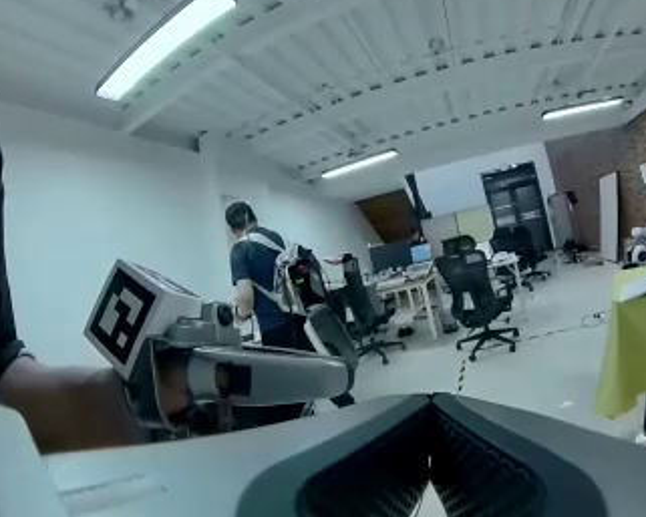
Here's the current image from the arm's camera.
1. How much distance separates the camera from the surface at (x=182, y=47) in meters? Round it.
Roughly 2.1 metres
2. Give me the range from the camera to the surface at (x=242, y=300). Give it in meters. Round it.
Roughly 1.8 metres
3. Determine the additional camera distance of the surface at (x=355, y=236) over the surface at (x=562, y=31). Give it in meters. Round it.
Roughly 4.0 metres
